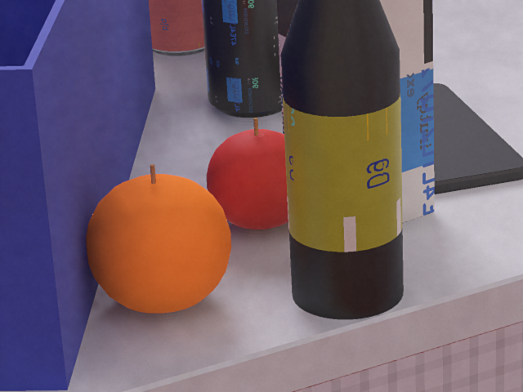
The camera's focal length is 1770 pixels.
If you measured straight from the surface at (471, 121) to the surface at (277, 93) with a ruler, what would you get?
13.1 cm.
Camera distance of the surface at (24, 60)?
122.9 cm.
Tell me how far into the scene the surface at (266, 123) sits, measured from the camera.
117.1 cm.
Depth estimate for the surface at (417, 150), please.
101.3 cm.
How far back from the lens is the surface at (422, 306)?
93.9 cm.
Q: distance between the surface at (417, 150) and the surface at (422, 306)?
11.3 cm.
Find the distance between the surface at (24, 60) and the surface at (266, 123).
18.3 cm.
